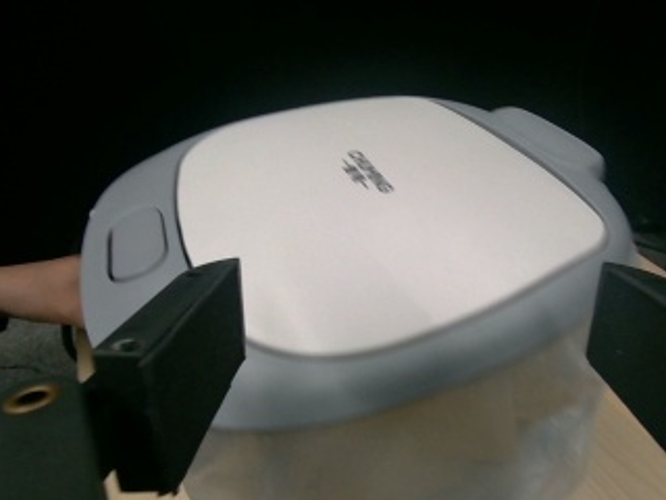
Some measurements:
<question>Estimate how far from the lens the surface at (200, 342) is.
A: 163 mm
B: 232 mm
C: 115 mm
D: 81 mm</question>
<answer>D: 81 mm</answer>
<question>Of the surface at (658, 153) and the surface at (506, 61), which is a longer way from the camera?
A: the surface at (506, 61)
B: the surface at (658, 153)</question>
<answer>B: the surface at (658, 153)</answer>
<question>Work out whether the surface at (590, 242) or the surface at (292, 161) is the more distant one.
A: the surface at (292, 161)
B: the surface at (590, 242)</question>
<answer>A: the surface at (292, 161)</answer>
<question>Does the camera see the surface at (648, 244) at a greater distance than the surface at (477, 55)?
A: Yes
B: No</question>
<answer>A: Yes</answer>
